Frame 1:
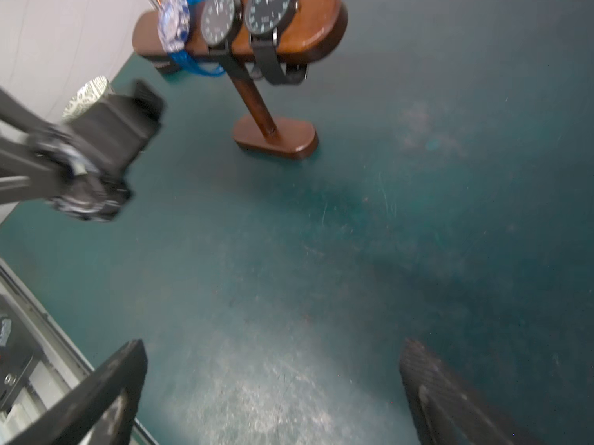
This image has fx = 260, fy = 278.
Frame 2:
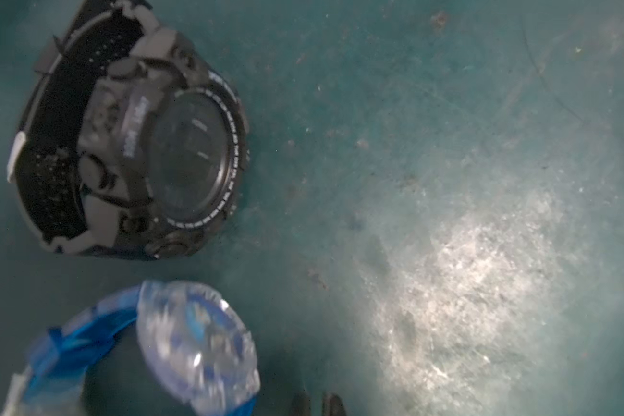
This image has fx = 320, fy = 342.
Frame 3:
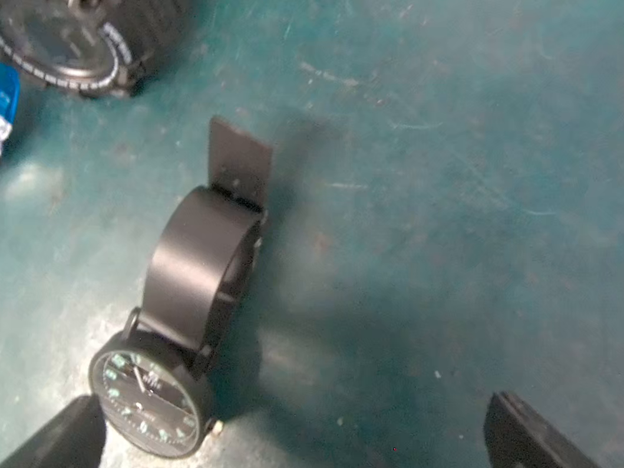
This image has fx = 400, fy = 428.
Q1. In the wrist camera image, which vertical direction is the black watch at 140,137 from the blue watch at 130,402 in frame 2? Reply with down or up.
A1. up

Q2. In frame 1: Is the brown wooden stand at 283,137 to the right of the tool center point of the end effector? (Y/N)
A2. Y

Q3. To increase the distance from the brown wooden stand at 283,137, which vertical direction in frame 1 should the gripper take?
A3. down

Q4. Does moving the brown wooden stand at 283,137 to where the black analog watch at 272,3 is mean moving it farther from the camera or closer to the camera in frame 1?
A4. closer

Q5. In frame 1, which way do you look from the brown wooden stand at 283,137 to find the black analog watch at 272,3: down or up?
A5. up

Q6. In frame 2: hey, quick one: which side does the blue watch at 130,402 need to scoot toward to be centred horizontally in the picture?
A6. right

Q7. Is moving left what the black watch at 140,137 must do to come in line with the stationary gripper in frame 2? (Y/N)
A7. N

